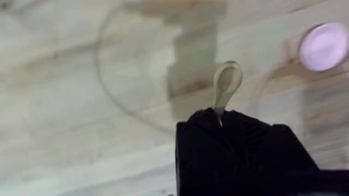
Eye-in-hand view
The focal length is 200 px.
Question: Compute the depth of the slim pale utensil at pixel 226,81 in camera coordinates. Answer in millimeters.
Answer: About 192 millimeters

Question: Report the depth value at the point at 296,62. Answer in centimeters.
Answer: About 36.5 centimeters

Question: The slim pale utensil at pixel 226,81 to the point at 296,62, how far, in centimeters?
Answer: About 25.3 centimeters

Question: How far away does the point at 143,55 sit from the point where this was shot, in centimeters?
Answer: About 35.7 centimeters

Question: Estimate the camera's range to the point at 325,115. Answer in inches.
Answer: About 15.7 inches

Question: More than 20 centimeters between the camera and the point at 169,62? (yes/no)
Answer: Yes

